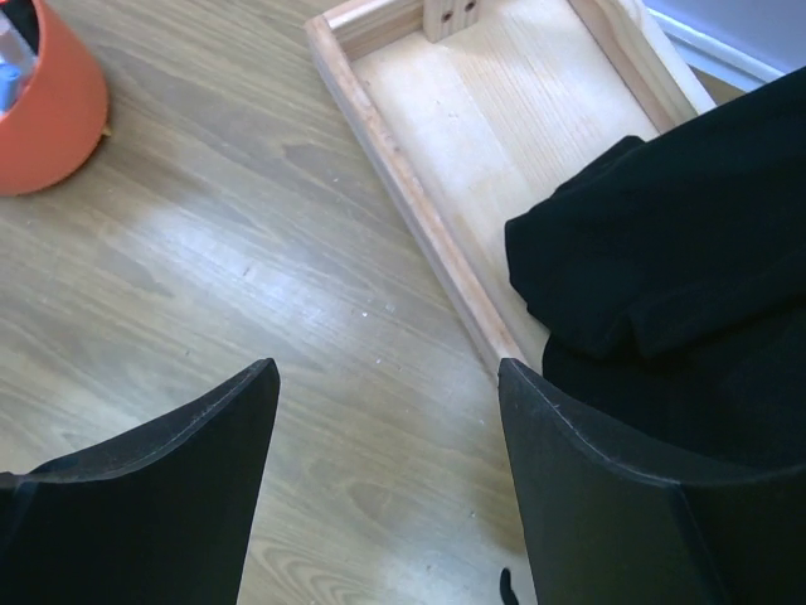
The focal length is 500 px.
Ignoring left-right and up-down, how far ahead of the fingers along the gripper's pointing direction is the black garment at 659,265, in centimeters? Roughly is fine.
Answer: Something like 11 centimeters.
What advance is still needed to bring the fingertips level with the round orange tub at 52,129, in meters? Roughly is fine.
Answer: About 0.24 meters.
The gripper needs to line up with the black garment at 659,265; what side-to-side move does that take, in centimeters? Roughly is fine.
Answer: Something like 15 centimeters right.
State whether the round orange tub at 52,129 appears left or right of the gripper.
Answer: Looks like left.
